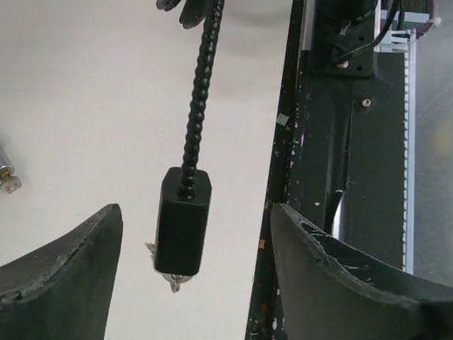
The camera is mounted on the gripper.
I need the distance from the fingertips to the small black block @ (182,212).
My estimate: 2.1 cm.
